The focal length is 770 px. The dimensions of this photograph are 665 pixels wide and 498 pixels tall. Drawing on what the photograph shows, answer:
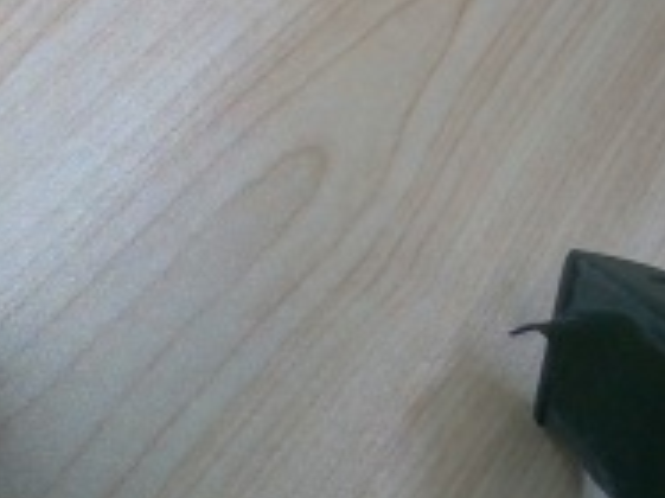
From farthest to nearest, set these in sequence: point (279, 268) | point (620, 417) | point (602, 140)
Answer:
point (602, 140)
point (279, 268)
point (620, 417)

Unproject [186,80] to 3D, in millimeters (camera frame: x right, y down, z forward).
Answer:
(-24, -27, 123)

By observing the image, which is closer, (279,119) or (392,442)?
(392,442)

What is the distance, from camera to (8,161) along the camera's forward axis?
0.362 ft

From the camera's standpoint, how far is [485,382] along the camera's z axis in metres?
0.107

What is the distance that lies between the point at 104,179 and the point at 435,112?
0.174ft

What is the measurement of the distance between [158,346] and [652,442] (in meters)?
0.058

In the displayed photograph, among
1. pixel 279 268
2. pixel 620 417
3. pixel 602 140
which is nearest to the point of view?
pixel 620 417

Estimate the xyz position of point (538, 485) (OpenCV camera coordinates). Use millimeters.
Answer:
(25, 30, 102)

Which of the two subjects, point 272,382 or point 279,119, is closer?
point 272,382

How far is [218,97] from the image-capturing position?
123mm

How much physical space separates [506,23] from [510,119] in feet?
0.067

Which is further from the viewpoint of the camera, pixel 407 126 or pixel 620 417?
pixel 407 126

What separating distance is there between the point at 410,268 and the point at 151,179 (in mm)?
40

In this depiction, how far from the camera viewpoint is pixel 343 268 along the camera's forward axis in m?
0.112

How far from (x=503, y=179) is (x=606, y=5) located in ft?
0.142

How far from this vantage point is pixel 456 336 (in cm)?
11.0

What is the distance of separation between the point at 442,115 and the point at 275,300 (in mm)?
43

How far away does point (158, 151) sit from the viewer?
116 millimetres

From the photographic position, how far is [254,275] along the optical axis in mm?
108

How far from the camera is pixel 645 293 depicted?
0.082 m

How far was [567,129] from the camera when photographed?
0.131 m

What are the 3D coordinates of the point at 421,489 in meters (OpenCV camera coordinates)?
(0.011, 0.030, 0.098)
